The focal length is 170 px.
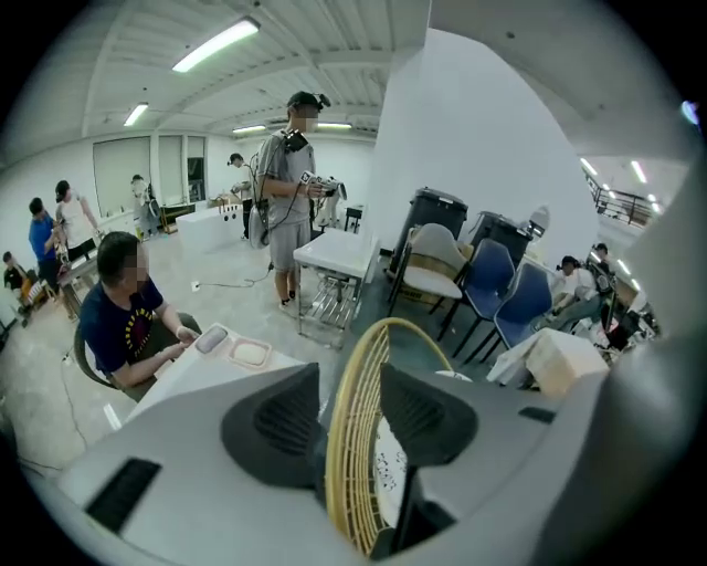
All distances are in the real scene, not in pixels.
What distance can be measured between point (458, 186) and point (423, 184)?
17.69 inches

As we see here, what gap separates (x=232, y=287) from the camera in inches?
58.63

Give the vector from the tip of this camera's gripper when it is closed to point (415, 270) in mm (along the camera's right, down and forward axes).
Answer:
(490, -152, 1101)

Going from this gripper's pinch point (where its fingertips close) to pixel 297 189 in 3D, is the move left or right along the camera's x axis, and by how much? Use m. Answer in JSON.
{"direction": "left", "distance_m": 0.343}

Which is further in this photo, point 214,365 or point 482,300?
point 482,300

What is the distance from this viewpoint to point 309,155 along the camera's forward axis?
105.0 cm

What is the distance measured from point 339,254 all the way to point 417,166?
5.263 ft

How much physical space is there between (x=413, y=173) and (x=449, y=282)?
143.1 cm

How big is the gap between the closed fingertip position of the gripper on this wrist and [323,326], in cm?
121.2

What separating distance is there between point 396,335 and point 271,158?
152.0 centimetres

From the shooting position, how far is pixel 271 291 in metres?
1.527

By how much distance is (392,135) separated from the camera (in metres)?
1.081

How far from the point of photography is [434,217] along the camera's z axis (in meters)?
1.433

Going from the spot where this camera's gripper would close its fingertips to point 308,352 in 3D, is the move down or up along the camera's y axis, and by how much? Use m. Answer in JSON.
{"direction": "down", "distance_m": 0.416}

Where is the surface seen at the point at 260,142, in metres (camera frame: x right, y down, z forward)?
(-2.015, -3.169, 2.791)

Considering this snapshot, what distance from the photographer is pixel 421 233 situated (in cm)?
119.4

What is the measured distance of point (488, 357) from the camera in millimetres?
1091

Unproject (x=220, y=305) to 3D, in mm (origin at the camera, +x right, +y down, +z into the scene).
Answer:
(-1175, 203, 1282)

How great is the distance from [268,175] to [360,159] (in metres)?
2.680

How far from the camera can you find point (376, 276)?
186.0 centimetres

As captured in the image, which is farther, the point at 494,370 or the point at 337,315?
the point at 337,315

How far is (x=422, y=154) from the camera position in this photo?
61.90 inches

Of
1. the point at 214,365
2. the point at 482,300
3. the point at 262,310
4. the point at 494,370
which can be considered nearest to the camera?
the point at 214,365

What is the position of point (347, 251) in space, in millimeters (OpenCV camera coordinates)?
(-19, -212, 1096)

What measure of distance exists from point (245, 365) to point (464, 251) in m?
1.693

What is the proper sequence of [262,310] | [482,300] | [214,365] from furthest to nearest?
[262,310] → [482,300] → [214,365]
